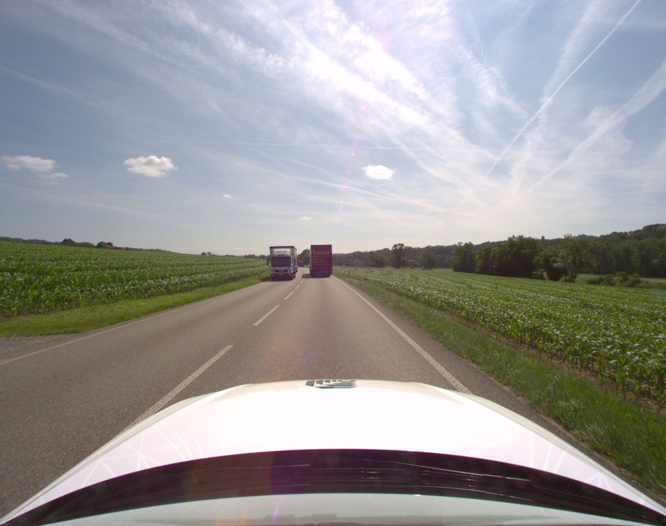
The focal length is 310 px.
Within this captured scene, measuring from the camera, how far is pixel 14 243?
4037 cm

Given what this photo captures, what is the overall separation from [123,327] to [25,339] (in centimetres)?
183

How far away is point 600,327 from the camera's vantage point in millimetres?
10104

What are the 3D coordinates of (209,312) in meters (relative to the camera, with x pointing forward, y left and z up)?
(10.13, 4.13, -1.64)

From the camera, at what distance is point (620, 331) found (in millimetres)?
9603

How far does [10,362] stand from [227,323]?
404 centimetres

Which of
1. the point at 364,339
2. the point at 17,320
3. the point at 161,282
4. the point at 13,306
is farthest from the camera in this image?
the point at 161,282

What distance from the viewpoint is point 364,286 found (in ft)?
62.2

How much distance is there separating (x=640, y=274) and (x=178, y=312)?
87565mm

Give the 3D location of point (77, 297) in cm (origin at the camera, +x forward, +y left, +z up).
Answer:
(1191, 1012, -136)

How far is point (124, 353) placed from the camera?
5.46 m

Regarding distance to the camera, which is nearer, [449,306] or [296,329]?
[296,329]

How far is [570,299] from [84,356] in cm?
2270

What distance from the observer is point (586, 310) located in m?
15.0

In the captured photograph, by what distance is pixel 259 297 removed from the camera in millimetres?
15027

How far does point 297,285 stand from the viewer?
23435mm

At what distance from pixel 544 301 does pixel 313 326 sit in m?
17.0

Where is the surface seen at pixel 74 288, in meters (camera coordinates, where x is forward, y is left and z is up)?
(12.51, 10.80, -1.05)

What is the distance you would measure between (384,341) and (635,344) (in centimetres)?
658

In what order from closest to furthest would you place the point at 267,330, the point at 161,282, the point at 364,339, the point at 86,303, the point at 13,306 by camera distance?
the point at 364,339, the point at 267,330, the point at 13,306, the point at 86,303, the point at 161,282

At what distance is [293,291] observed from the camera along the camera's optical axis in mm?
18077

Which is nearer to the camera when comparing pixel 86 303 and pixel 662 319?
pixel 86 303
